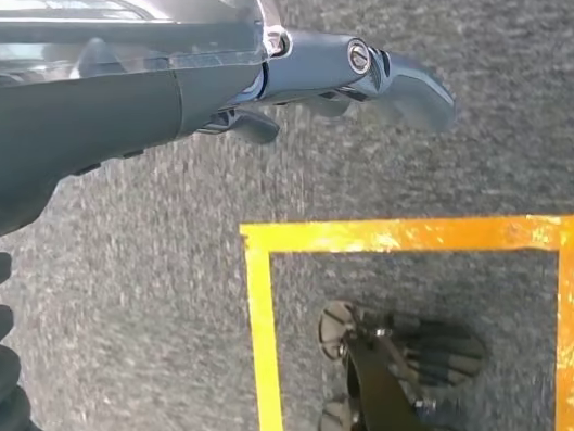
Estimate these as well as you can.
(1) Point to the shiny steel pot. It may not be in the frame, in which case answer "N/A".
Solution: N/A
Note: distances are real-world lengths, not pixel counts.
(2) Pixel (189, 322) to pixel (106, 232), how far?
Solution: 15.1 centimeters
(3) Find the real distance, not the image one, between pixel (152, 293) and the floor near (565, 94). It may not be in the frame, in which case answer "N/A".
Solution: 47.6 centimeters
